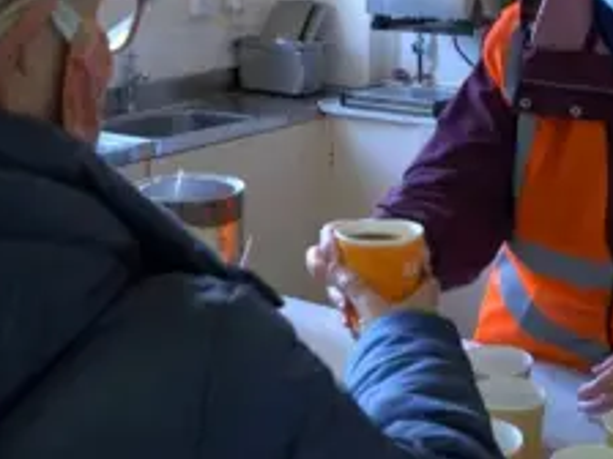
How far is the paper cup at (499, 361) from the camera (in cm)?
135.7
